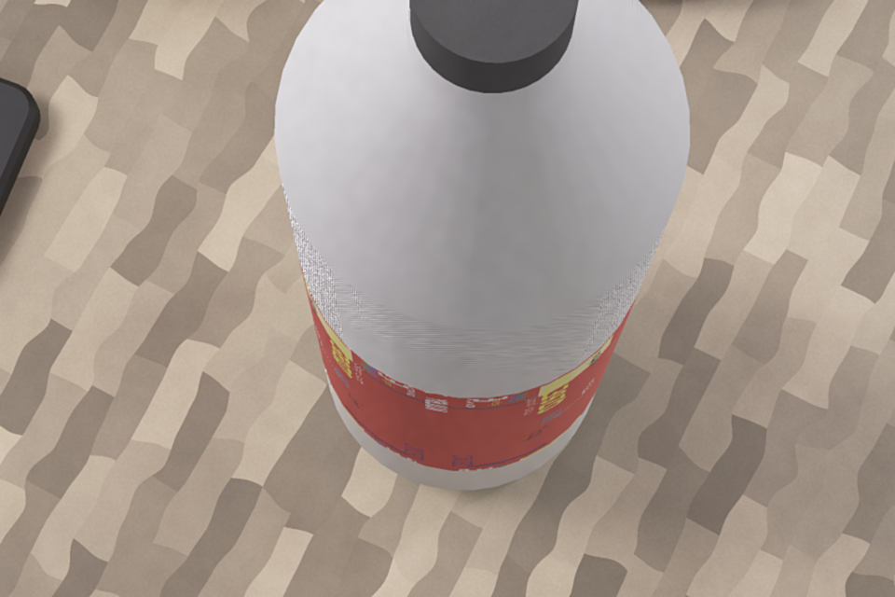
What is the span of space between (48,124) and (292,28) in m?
0.087

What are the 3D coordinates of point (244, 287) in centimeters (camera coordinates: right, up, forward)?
(-6.6, 0.3, 66.5)

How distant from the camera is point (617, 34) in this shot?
406 mm

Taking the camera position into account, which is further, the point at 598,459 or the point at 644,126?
the point at 598,459

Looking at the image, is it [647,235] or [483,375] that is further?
[483,375]

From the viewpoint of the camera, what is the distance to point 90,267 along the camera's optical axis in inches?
26.20

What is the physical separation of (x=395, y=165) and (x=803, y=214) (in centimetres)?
30.3

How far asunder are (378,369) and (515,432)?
6.9cm

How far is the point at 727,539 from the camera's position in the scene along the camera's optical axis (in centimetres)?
64.7

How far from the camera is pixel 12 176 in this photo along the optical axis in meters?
0.665

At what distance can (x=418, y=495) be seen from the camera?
2.130 ft

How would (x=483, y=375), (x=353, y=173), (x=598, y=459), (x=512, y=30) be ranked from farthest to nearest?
(x=598, y=459)
(x=483, y=375)
(x=353, y=173)
(x=512, y=30)

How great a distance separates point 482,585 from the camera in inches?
25.31

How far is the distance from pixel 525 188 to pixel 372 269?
4.2 cm

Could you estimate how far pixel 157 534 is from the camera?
645 millimetres

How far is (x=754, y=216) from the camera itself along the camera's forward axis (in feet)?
2.205

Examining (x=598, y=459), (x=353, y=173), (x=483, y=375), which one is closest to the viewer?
(x=353, y=173)

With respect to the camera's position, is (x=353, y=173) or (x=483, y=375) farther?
(x=483, y=375)

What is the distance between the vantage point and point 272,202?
67.1 cm

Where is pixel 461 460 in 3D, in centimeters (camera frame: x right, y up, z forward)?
(0.4, -4.7, 59.2)

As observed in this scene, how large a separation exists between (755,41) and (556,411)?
0.628 feet

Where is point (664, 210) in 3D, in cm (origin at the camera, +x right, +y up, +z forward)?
(4.5, 1.8, 42.7)

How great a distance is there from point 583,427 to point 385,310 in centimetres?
23.5
